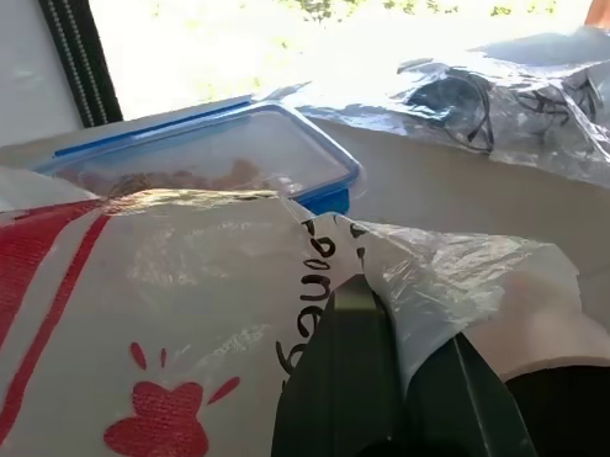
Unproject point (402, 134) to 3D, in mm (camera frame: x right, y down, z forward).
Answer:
(101, -96, 500)

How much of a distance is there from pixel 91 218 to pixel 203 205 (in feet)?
0.093

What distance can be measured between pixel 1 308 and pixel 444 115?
0.459 meters

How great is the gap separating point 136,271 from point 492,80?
492mm

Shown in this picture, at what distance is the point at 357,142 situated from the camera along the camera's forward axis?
492 mm

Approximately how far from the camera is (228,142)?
0.368 meters

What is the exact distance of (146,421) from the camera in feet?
0.330

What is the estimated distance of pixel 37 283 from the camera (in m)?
0.117

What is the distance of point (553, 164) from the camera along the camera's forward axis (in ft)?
1.461

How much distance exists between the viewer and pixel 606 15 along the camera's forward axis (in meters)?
1.117

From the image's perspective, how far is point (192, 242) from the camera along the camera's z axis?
0.390ft

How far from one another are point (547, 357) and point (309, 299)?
0.167 ft

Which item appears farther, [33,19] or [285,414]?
[33,19]

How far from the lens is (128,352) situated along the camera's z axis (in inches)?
4.27

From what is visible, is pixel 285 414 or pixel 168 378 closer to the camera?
pixel 285 414

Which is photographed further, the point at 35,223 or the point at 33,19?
the point at 33,19

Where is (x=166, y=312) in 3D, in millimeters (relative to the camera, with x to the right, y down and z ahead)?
(-31, 19, 111)
